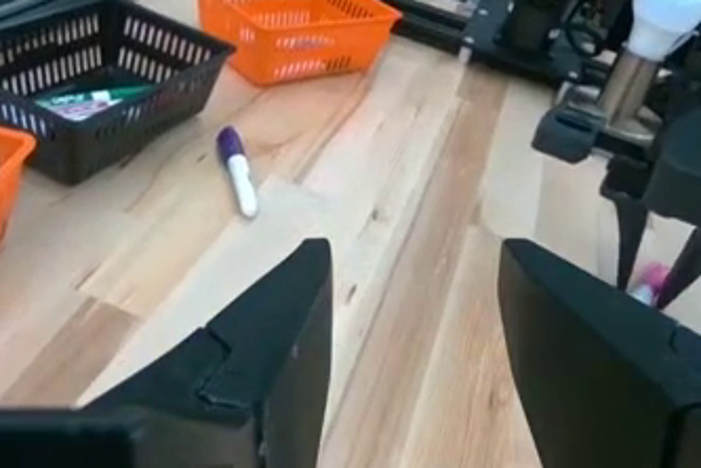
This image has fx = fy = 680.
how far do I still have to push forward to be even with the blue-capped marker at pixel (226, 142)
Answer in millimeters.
Approx. 329 millimeters.
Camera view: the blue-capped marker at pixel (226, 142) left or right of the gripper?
Easy: left.
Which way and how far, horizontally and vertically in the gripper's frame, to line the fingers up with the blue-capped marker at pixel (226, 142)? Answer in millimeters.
You'd move 100 millimeters left and 90 millimeters down.
